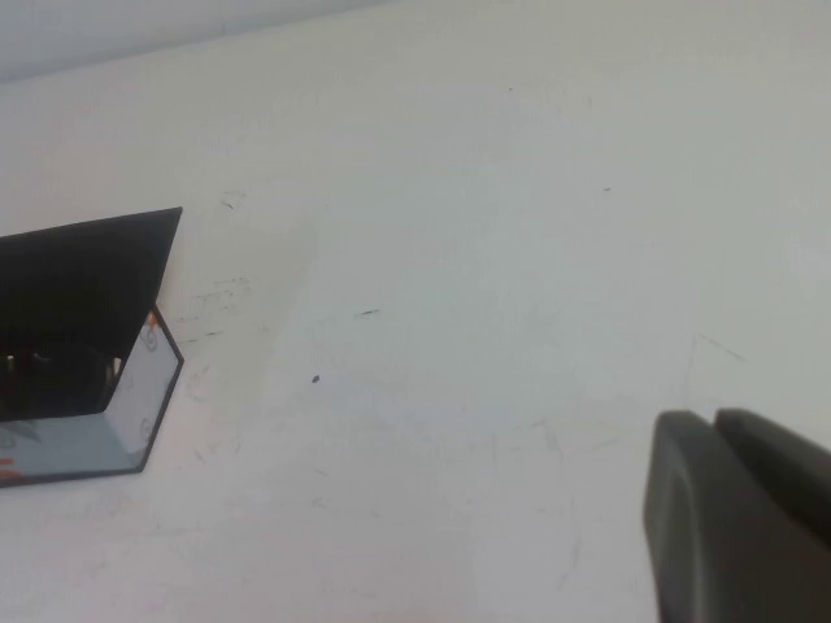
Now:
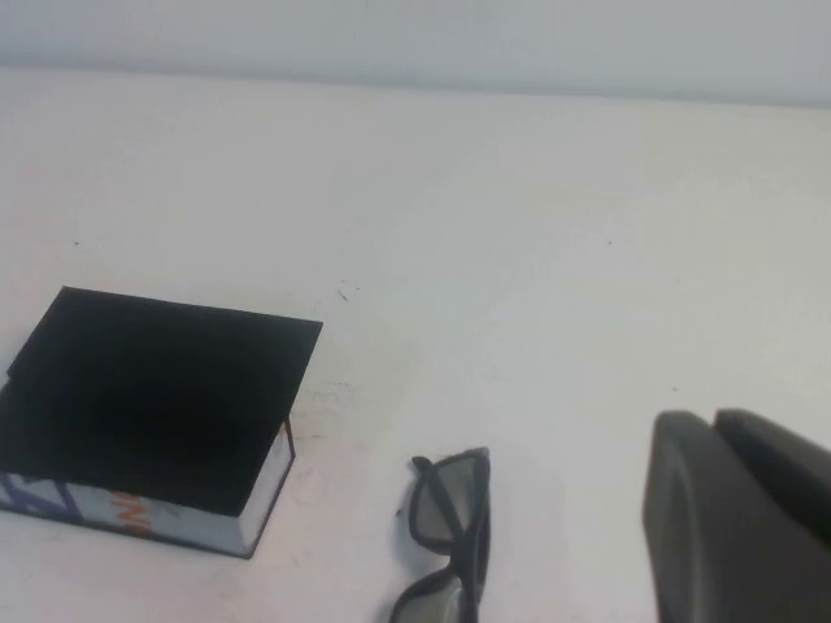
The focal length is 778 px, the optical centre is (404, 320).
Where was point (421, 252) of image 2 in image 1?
[306, 145]
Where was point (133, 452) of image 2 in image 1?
out of view
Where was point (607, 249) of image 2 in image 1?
[506, 91]
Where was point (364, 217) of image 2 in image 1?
[240, 132]
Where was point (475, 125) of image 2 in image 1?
[348, 28]
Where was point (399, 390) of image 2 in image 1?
[299, 269]
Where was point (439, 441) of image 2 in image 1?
[351, 303]
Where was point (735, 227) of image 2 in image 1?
[638, 38]
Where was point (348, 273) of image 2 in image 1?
[229, 183]
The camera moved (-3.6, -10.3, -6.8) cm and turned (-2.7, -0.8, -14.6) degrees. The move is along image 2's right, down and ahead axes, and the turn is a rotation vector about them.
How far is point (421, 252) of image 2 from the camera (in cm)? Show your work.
In image 1: (306, 145)
Lens distortion: small
Corrected for the turn = (306, 145) rotated by (2.7, 0.8, 14.6) degrees = (368, 89)
Disparity in y = 89 − 252 = -163 px
Pixels from centre = 89 − 320 = -231 px
Depth = (focal length × move down − pixels from centre × move ahead) ÷ disparity = (778 × (-10.3) − (-231) × (-6.8)) ÷ (-163) = (-8013.4 − 1570.8) ÷ (-163) = -9584.2 ÷ (-163) = 58.8 cm
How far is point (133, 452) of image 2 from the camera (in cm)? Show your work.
In image 1: out of view, so can't triangulate
Depth ≈ 39.6 cm
